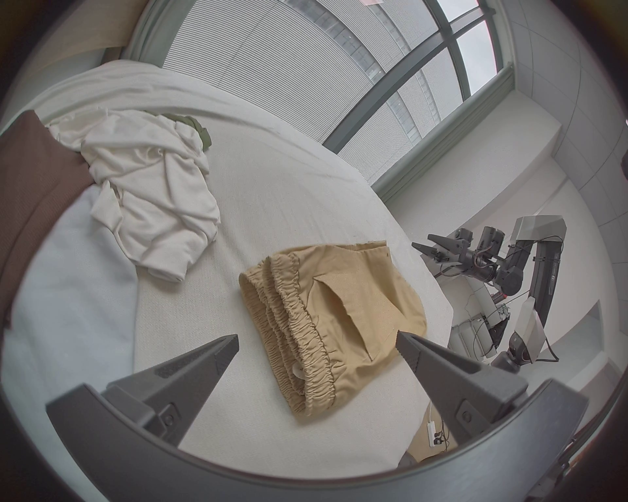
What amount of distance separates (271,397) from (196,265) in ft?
0.483

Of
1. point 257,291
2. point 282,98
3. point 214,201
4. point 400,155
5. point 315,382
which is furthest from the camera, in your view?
point 400,155

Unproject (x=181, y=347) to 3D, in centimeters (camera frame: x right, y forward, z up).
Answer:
(-10.6, 10.3, -7.8)

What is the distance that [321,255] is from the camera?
23.2 centimetres

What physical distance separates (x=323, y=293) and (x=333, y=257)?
0.271 ft

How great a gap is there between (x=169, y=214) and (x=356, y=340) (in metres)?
0.233

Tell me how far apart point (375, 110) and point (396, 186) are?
90.2 cm

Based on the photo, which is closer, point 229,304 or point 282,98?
point 229,304

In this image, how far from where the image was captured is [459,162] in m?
1.399

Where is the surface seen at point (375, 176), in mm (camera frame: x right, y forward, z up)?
(678, 1697, 816)

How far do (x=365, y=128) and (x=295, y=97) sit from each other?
629 millimetres

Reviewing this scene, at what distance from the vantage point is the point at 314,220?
357 millimetres

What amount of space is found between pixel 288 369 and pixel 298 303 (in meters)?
0.064

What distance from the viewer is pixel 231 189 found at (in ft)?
0.808

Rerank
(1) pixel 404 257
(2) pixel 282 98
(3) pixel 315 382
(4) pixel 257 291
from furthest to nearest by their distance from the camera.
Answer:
(2) pixel 282 98 → (1) pixel 404 257 → (4) pixel 257 291 → (3) pixel 315 382

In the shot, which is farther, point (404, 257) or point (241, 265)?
point (404, 257)

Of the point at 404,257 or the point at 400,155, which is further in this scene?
the point at 400,155

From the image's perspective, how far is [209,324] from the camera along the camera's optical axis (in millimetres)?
131

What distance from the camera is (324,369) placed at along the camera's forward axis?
12.6 cm

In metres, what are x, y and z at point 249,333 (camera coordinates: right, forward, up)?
(-0.062, 0.150, -0.081)

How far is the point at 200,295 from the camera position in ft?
0.461

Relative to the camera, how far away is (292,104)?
0.944 metres

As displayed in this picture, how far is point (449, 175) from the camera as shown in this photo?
1.493 metres
